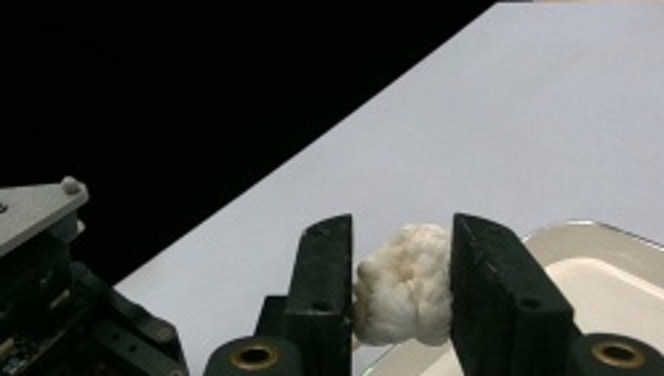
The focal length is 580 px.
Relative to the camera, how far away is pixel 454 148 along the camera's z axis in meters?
0.42

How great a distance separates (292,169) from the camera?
1.791 ft

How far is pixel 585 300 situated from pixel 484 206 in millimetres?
107

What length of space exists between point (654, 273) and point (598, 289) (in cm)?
2.5

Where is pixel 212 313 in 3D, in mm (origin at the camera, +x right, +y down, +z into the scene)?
(-85, 90, 410)

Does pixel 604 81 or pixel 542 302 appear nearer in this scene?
pixel 542 302

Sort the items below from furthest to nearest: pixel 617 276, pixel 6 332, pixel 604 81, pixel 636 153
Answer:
pixel 604 81 → pixel 636 153 → pixel 617 276 → pixel 6 332

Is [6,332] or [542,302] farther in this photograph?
[6,332]

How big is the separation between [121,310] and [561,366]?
0.19m

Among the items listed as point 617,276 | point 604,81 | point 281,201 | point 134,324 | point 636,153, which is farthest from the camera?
point 281,201

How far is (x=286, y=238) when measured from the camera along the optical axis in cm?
44.0

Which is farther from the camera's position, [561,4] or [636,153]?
[561,4]

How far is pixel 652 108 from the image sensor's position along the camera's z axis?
1.085 ft

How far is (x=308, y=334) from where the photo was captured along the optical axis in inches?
2.97

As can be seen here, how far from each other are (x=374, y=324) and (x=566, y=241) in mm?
193

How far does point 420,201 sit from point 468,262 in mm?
296

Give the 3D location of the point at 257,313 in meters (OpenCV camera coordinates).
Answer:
(-0.049, 0.083, 0.379)

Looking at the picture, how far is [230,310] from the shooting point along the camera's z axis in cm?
39.9

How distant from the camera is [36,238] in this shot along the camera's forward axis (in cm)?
20.4

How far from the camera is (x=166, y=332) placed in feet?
0.73

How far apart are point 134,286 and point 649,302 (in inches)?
16.78

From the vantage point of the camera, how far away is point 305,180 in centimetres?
51.0

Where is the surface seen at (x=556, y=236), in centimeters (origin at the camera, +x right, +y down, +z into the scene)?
(10.3, 2.2, 26.1)
